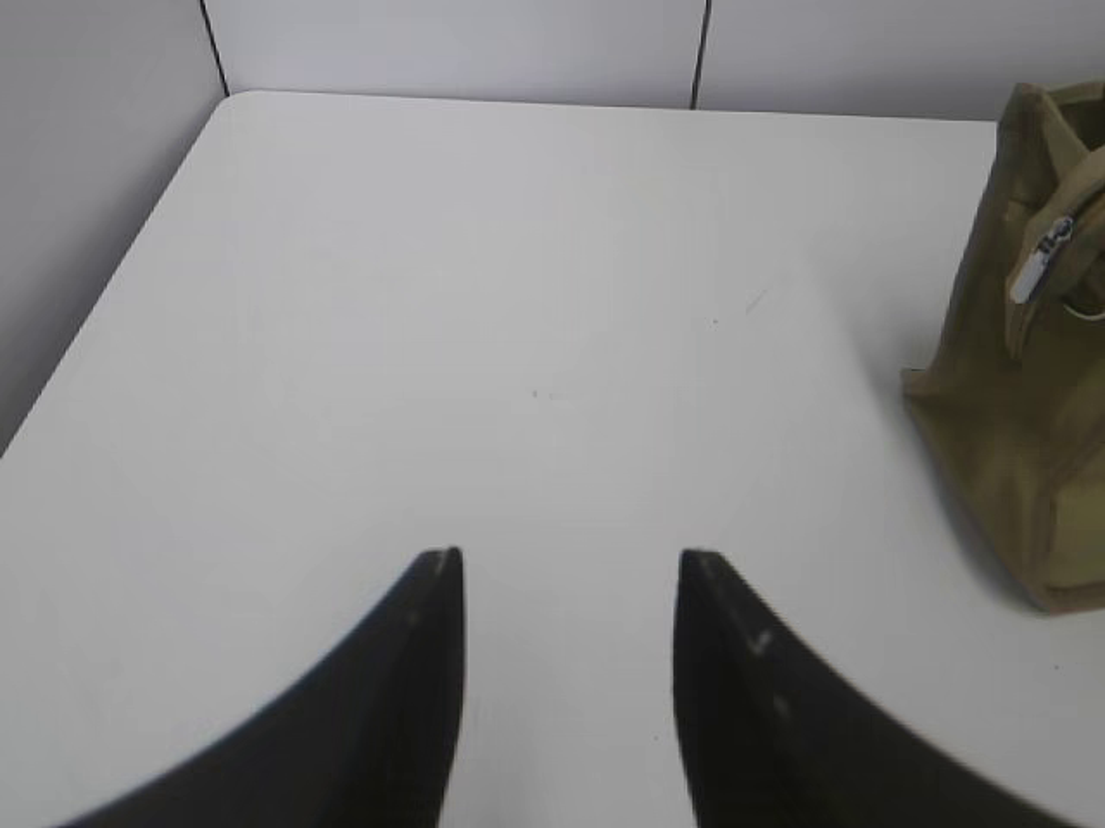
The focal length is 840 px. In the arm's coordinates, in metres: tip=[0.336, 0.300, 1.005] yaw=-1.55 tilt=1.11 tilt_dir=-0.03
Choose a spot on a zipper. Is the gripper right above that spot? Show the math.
Zipper: pixel (1040, 266)
Spot straight below the gripper: below the picture
Offset right in the picture ≈ 0.191 m
Offset up in the picture ≈ 0.204 m
Picture right, in the arm's axes = (cos(yaw), sin(yaw)) = (cos(-1.55), sin(-1.55)) = (0.021, -1.000)
Picture up, in the arm's axes = (-sin(yaw), cos(yaw)) = (1.000, 0.021)
Move = offset right × picture right + offset up × picture up = 0.191 × (0.021, -1.000) + 0.204 × (1.000, 0.021) = (0.208, -0.187) m
Target = tip + move = (0.336, 0.300) + (0.208, -0.187) = (0.544, 0.113) m
Length of the move = √(0.208² + (-0.187)²) = 0.280 m
Lined up (within 0.02 m)? 0.280 ≥ 0.02, so no
